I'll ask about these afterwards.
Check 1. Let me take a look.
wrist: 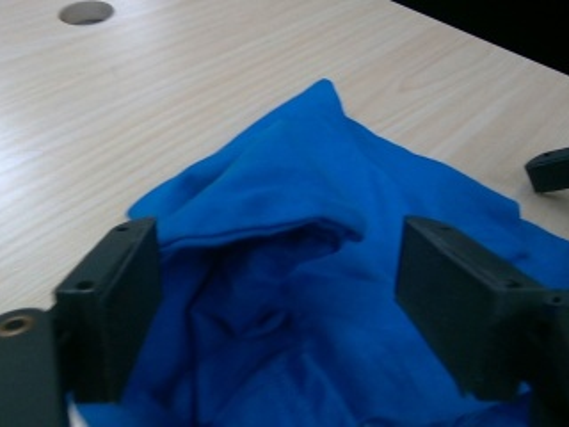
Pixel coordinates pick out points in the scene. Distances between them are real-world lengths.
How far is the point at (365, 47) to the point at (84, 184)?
26.1 centimetres
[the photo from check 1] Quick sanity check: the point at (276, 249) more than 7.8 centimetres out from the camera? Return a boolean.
true
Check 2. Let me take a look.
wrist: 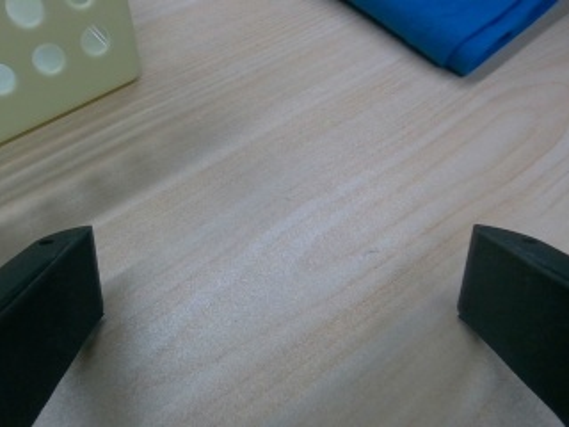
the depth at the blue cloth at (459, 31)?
14.8 centimetres
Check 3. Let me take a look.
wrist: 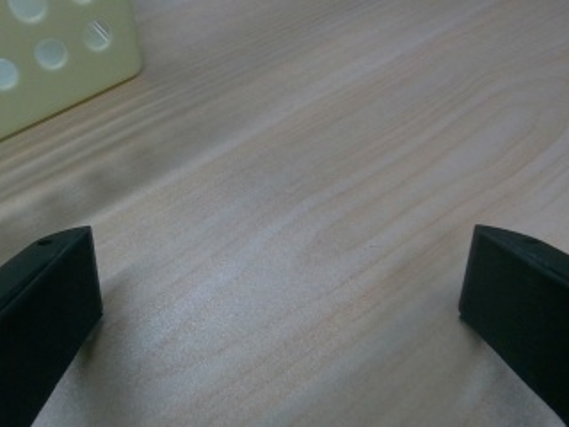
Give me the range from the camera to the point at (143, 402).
8.3 centimetres
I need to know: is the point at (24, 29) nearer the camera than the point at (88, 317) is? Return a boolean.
false
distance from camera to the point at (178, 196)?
11.2 centimetres
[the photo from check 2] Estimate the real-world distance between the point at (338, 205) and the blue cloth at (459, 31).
8.7 centimetres
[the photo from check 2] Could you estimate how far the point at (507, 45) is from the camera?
16.4 centimetres
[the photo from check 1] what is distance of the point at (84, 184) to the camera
21.7 centimetres
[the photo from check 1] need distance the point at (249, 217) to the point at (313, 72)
22.5 centimetres
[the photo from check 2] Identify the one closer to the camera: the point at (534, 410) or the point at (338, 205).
the point at (534, 410)
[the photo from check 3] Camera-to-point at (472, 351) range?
9.7 centimetres
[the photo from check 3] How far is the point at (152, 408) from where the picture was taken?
8.3 centimetres
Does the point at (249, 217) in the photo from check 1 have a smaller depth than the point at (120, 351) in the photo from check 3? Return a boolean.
false
